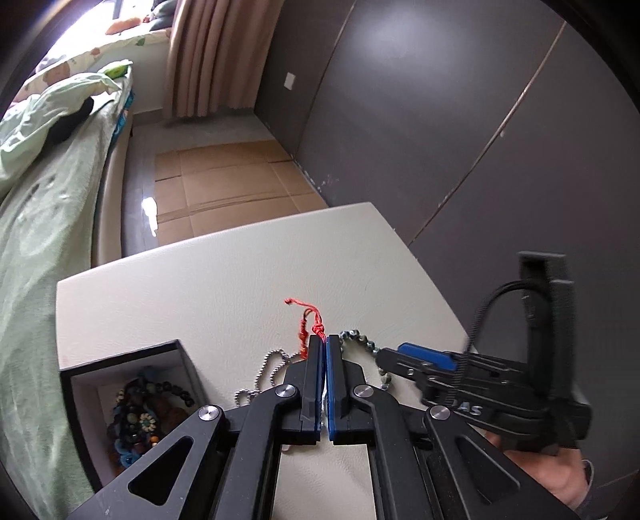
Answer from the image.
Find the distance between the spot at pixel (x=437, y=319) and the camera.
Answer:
27.4 centimeters
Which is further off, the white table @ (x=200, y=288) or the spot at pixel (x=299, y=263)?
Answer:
The spot at pixel (x=299, y=263)
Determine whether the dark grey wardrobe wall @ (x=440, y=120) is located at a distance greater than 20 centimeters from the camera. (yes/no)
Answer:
Yes
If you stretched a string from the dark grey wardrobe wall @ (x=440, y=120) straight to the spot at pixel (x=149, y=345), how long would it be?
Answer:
73.4 centimeters
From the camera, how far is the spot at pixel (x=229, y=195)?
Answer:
88.4 centimeters
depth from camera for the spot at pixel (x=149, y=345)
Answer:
16.6 centimeters
